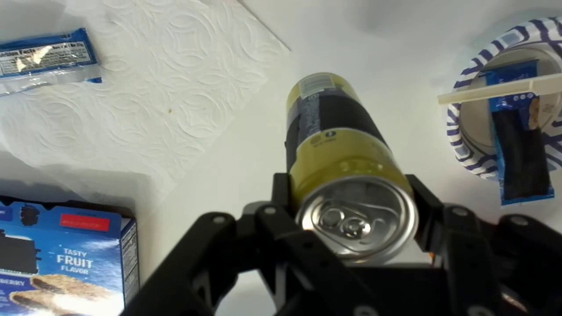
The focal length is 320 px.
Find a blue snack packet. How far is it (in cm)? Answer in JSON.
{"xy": [45, 60], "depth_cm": 29.2}
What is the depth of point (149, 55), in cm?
31.1
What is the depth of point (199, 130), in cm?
34.0
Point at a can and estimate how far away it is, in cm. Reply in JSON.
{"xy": [352, 201], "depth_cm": 13.8}
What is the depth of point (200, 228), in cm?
11.0
